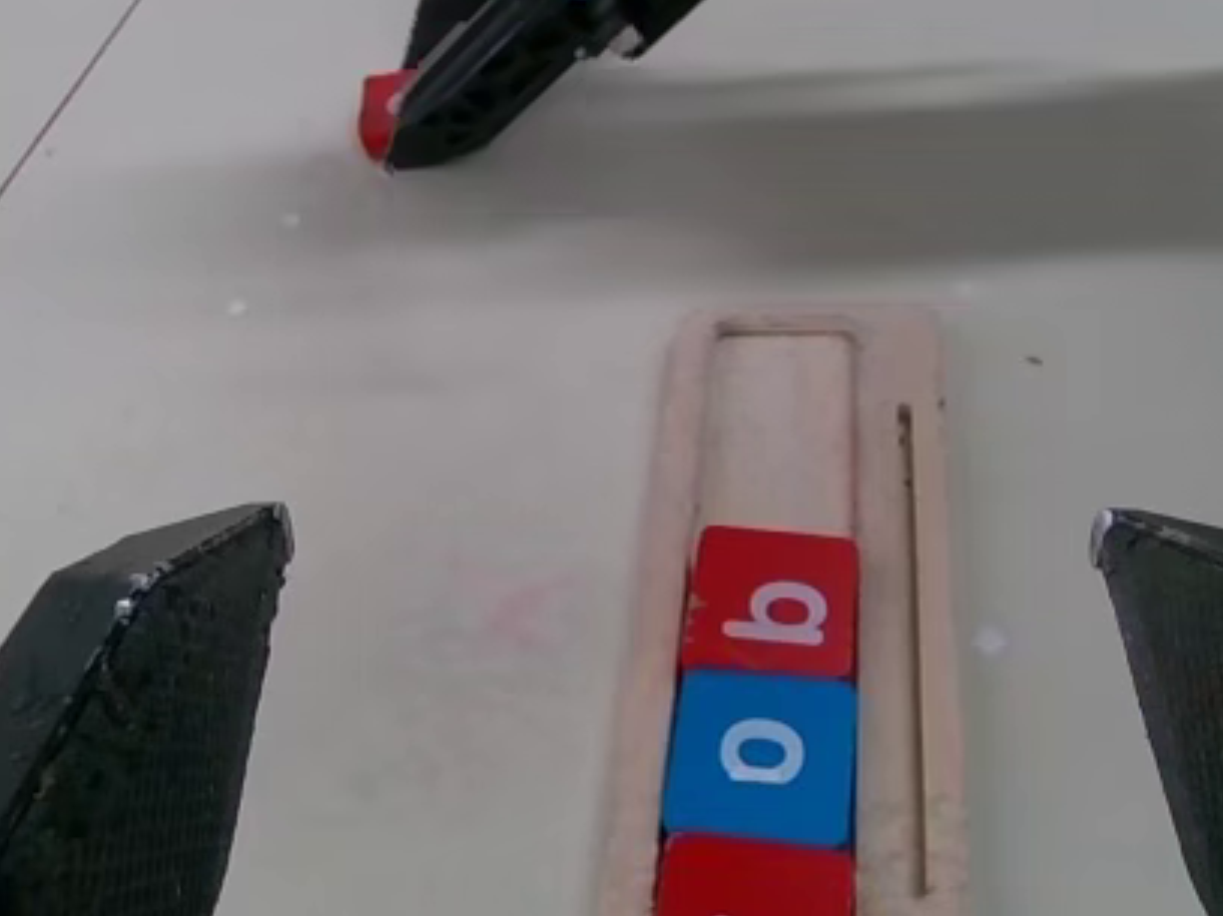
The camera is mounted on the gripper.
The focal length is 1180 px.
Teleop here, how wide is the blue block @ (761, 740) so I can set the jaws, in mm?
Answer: Close to 31 mm.
